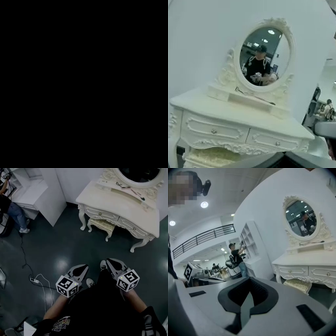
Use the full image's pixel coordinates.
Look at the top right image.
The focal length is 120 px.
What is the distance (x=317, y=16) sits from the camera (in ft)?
3.599

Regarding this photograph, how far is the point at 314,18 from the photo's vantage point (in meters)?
1.096

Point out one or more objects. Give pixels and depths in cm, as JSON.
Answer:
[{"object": "stool", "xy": [211, 159], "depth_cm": 68.4}, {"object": "table", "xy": [234, 115], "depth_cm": 72.9}]

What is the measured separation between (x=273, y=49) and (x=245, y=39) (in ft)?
0.987

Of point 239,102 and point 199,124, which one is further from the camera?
point 239,102

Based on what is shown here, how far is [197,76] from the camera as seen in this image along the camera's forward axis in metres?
1.092

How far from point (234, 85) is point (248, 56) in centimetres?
32.5

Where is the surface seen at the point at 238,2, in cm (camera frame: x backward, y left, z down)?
(-107.4, 16.0, -80.9)

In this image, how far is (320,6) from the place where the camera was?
109.0 cm

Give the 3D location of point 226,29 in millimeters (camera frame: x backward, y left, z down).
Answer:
(-1091, 252, -517)

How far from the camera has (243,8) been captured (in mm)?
1084

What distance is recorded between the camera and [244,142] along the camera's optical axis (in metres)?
0.686

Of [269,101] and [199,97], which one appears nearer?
[199,97]

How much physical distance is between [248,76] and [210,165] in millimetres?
824

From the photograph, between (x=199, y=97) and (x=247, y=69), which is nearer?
(x=199, y=97)

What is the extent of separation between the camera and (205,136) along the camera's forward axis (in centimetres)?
64.8

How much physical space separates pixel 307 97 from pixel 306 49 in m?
0.509

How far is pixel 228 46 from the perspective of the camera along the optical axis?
3.639 ft
